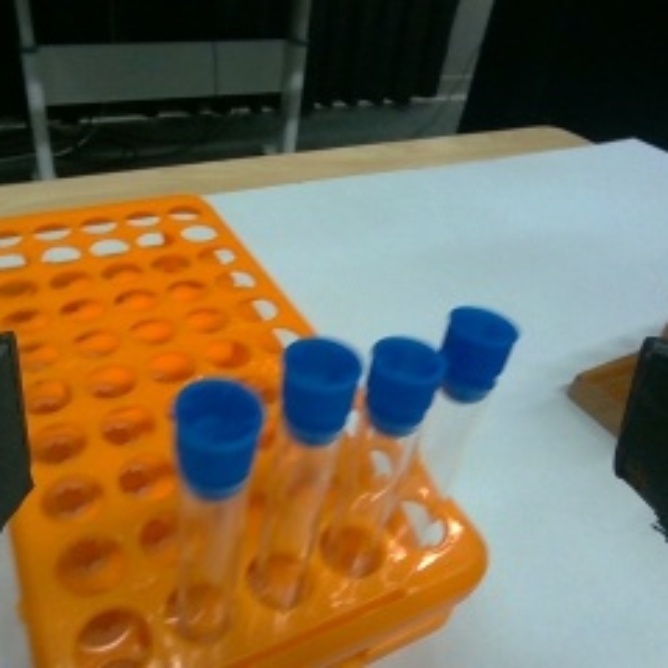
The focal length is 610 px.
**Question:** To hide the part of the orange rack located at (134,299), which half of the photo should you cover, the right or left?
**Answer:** left

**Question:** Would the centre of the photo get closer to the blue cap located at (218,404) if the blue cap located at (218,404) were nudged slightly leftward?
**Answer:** no

